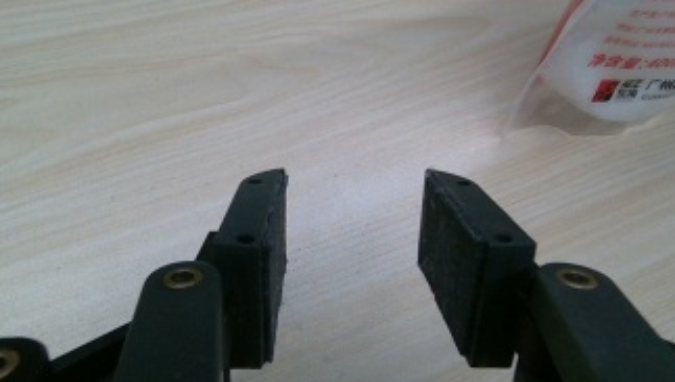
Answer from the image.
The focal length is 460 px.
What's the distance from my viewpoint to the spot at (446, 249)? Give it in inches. I'd say 3.8 inches.
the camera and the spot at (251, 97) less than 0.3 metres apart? Yes
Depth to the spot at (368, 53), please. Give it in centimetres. It's about 20.8 centimetres away.
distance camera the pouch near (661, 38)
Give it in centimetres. The pouch near (661, 38) sits about 15.1 centimetres away.
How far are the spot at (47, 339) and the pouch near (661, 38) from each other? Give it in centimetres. My estimate is 21.4 centimetres.
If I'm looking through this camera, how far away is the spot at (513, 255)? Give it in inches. That's 3.1 inches.
